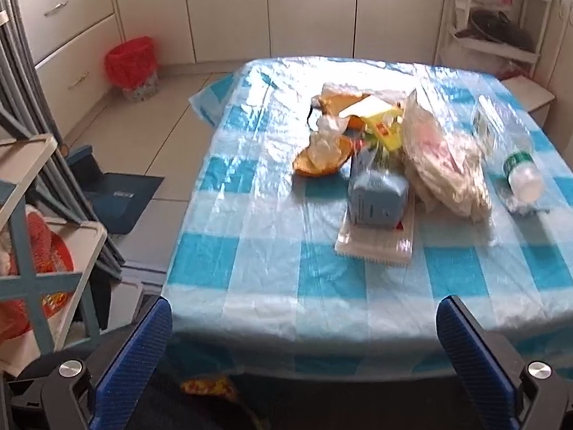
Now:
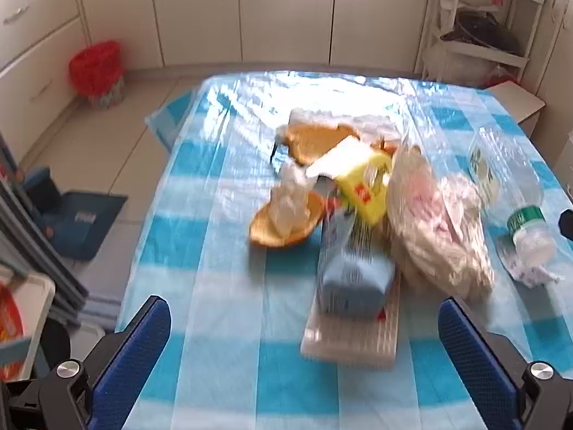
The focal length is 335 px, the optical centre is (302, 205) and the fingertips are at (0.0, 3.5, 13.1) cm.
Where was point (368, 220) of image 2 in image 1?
[387, 147]
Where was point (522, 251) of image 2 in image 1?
[515, 187]
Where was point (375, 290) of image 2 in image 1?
[394, 194]
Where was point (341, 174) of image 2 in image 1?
[365, 115]
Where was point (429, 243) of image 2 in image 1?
[435, 169]
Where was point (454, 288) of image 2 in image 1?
[457, 205]
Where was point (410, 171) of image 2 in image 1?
[420, 120]
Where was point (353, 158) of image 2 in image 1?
[375, 108]
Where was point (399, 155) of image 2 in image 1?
[410, 105]
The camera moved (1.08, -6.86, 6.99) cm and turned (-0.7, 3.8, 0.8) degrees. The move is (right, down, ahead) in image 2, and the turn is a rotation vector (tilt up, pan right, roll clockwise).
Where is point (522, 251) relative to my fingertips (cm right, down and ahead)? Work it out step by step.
In image 1: (515, 187)
Lens distortion: too large to triangulate
Depth ≈ 25.4 cm
Right of the camera ≈ 20.0 cm
Down from the camera ≈ 4.1 cm
Offset = (right, down, depth) - fingertips = (20.0, 4.1, 25.4) - (0.0, 3.5, 13.1) = (20.0, 0.6, 12.3) cm
If I closed now, would that point be between the fingertips? no
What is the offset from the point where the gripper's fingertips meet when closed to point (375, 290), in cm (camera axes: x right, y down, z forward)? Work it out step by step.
In image 1: (394, 194)
Lens distortion: small
With the camera's turn undone = (394, 194) rotated by (0.7, -3.8, -0.8) degrees = (370, 189)
Disparity in y = 189 - 290 = -101 px
Pixels from centre = 189 - 205 = -16 px
Depth = (focal length · move down - pixels from centre · move ahead) / disparity = (335 · (-6.86) - (-16) · 6.99) / (-101) = (-2298.1 - (-111.84)) / (-101) = -2186.26 / (-101) = 21.6 cm
Right of the camera ≈ 5.0 cm
Down from the camera ≈ 5.7 cm
Offset = (right, down, depth) - fingertips = (5.0, 5.7, 21.6) - (0.0, 3.5, 13.1) = (5.0, 2.2, 8.5) cm
If I closed now, would that point be between the fingertips? no
